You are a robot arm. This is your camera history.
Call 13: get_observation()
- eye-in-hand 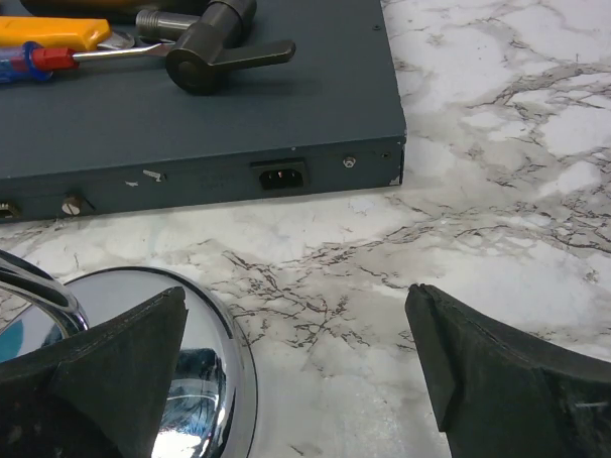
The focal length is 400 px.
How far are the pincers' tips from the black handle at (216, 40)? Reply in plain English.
The distance from the fingertips to the black handle at (216, 40) is 169 millimetres.

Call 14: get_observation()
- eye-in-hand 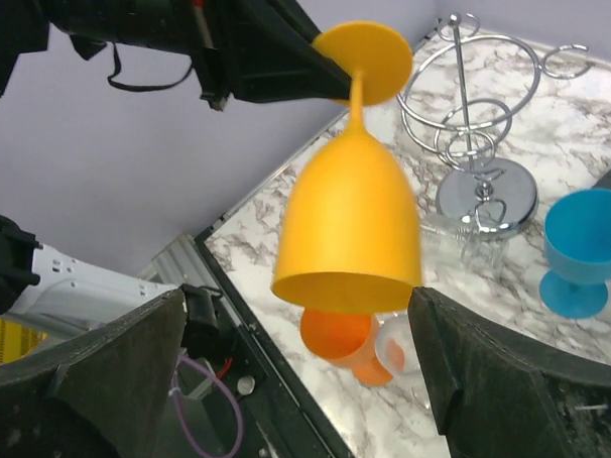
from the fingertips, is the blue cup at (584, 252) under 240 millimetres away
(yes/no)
no

